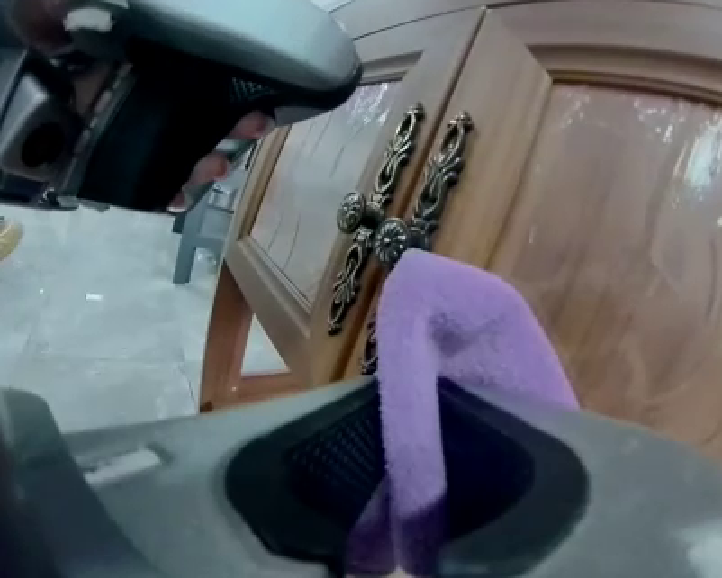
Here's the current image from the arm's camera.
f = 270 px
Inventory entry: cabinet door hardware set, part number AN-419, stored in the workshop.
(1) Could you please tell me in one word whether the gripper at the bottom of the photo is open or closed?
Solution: Closed
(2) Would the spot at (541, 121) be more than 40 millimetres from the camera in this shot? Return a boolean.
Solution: true
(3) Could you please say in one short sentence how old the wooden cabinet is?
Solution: I'm sorry, but I can't tell the cabinet's age from the photo.
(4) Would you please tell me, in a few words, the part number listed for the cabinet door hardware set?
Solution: Part number AN-419
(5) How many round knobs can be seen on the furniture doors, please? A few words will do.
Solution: Two round knobs
